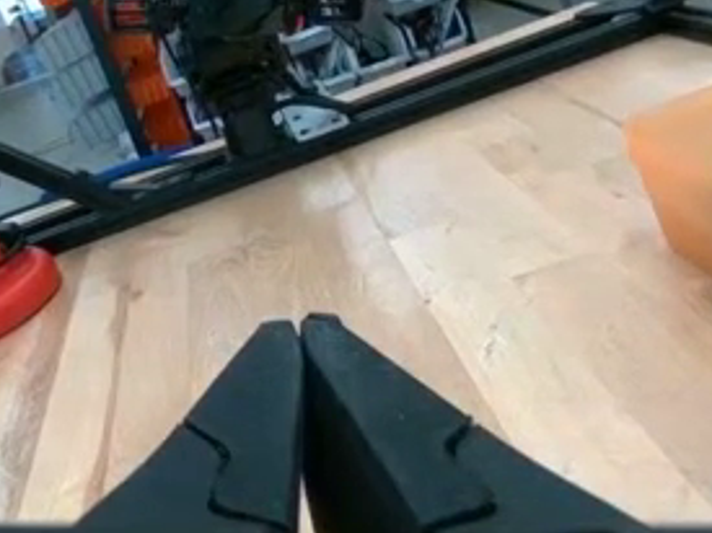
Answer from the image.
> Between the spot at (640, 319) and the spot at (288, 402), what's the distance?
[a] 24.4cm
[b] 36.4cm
[b]
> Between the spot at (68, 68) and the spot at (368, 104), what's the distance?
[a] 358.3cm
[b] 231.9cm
[b]
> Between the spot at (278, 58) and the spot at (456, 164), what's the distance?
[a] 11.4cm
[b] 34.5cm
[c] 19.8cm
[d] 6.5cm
[c]
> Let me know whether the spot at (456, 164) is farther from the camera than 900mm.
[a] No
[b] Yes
[a]
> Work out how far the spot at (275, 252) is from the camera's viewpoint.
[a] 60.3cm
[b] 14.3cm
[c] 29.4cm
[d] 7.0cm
[a]
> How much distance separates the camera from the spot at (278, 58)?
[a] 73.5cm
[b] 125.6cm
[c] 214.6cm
[a]
